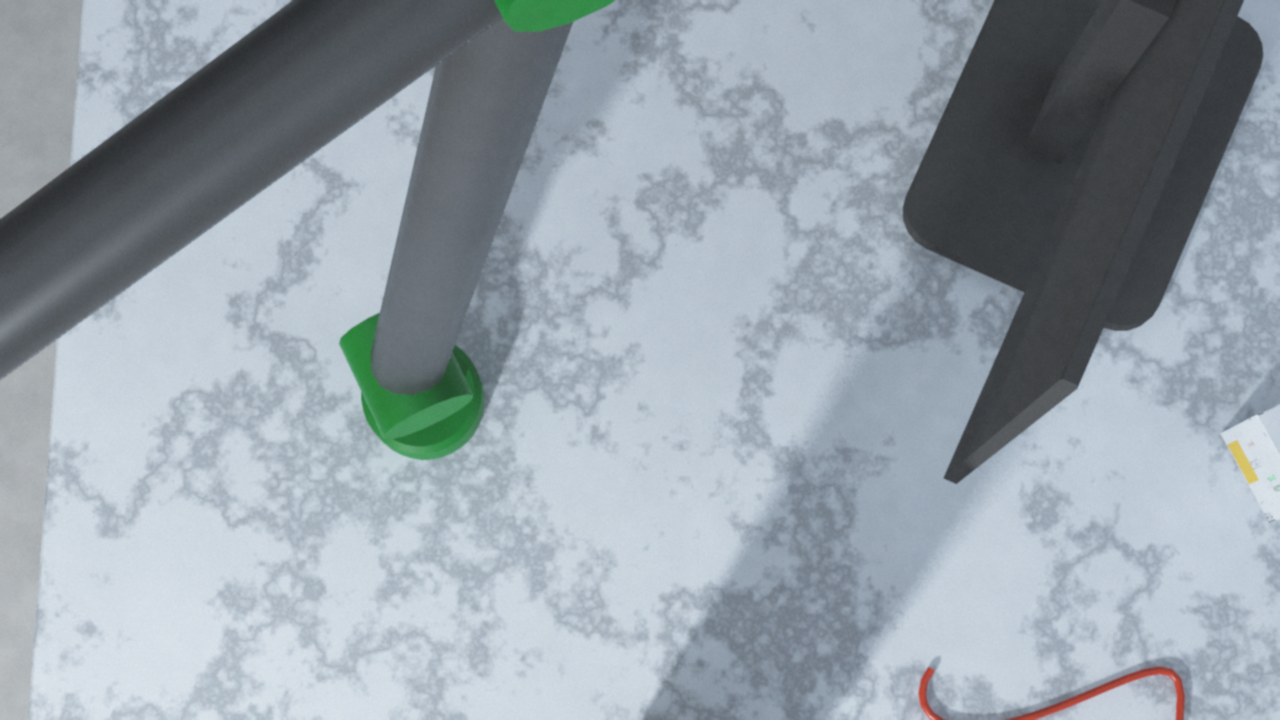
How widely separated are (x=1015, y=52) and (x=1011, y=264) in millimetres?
137

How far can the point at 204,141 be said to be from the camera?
647 mm

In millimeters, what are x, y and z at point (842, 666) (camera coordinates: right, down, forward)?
(122, 184, 1254)

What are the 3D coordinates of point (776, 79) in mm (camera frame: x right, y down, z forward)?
(86, -178, 1319)

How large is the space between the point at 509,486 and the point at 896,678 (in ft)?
0.857

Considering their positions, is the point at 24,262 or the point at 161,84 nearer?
the point at 24,262

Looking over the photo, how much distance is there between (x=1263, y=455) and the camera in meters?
1.224

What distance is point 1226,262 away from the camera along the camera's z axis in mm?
1298

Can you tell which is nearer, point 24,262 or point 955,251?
point 24,262

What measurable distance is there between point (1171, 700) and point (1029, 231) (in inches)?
11.71

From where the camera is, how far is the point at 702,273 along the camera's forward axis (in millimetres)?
1297

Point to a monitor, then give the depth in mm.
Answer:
(1033, 159), 1300 mm

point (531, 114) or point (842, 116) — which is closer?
point (531, 114)

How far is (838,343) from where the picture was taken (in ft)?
4.228

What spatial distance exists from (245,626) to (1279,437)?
0.621m

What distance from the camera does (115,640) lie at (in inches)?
49.43

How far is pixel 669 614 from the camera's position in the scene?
1259mm

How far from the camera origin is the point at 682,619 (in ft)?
4.129
